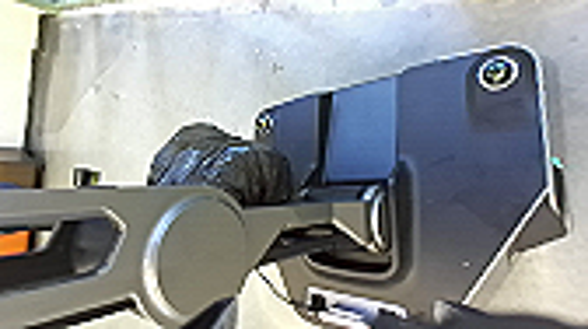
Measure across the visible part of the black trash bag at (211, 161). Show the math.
Actual size ≈ 23.9 cm
Opposite edges: (161, 150), (288, 178)
Size in pixels = √((288 − 161)² + (178 − 150)²) = 130 px
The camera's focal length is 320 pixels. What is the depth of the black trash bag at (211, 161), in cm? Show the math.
Distance from the camera = focal length × actual size / size in pixels = 320 × 23.9 / 130 = 58.8 cm
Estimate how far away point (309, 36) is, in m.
1.03
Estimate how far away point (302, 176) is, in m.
0.73
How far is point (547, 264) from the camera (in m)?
0.63
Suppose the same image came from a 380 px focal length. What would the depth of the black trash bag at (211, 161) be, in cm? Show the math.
Distance from the camera = focal length × actual size / size in pixels = 380 × 23.9 / 130 = 69.9 cm
